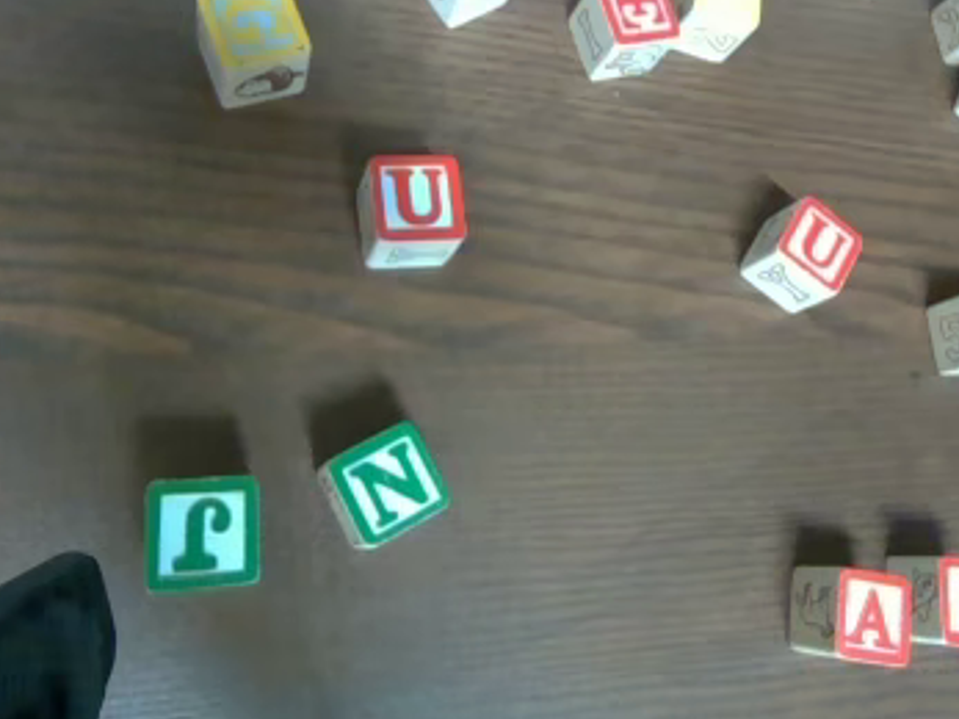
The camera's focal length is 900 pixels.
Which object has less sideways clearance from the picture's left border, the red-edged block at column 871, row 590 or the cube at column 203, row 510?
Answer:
The cube
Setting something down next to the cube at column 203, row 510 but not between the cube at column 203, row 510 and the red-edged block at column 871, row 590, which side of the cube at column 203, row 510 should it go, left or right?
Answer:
Left
